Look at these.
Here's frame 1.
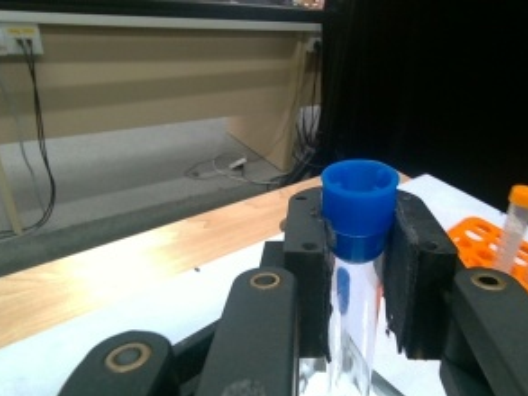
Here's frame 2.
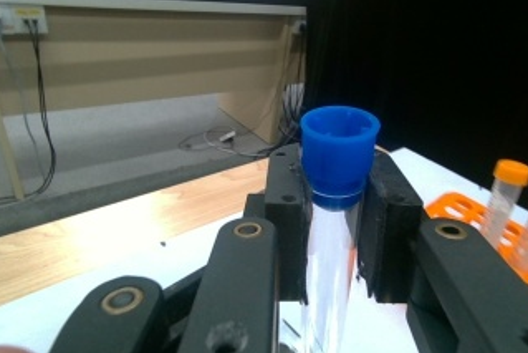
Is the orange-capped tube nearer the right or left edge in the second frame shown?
right
